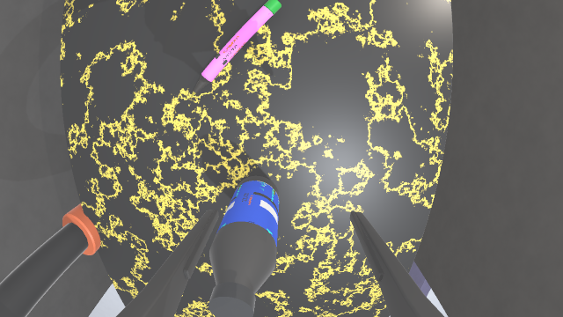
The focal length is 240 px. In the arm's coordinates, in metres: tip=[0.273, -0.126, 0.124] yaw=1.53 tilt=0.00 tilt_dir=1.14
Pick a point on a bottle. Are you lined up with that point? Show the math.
Bottle: at (244, 247)
Going straight down, the gripper lands at: (284, 136)
Error right in the picture ≈ -0.028 m
Error up in the picture ≈ -0.054 m
Picture right, in the arm's axes = (cos(yaw), sin(yaw)) = (cos(1.53), sin(1.53)) = (0.041, 0.999)
Picture up, in the arm's axes = (-sin(yaw), cos(yaw)) = (-0.999, 0.041)
Move = error right * picture right + error up * picture up = -0.028 * (0.041, 0.999) + (-0.054) * (-0.999, 0.041) = (0.053, -0.030) m
New position = tip + move = (0.273, -0.126) + (0.053, -0.030) = (0.326, -0.156) m
Distance to move = sqrt(0.053^2 + (-0.030)^2) = 0.061 m
Lined up (within 0.02 m)? 0.061 >= 0.02, so no
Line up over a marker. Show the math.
Marker: at (237, 43)
Going straight down, the gripper lands at: (284, 136)
Error right in the picture ≈ -0.051 m
Error up in the picture ≈ 0.103 m
Picture right, in the arm's axes = (cos(yaw), sin(yaw)) = (cos(1.53), sin(1.53)) = (0.041, 0.999)
Picture up, in the arm's axes = (-sin(yaw), cos(yaw)) = (-0.999, 0.041)
Move = error right * picture right + error up * picture up = -0.051 * (0.041, 0.999) + 0.103 * (-0.999, 0.041) = (-0.105, -0.047) m
New position = tip + move = (0.273, -0.126) + (-0.105, -0.047) = (0.168, -0.173) m
Distance to move = sqrt((-0.105)^2 + (-0.047)^2) = 0.115 m
Lined up to begin with (within 0.02 m)? 0.115 >= 0.02, so no
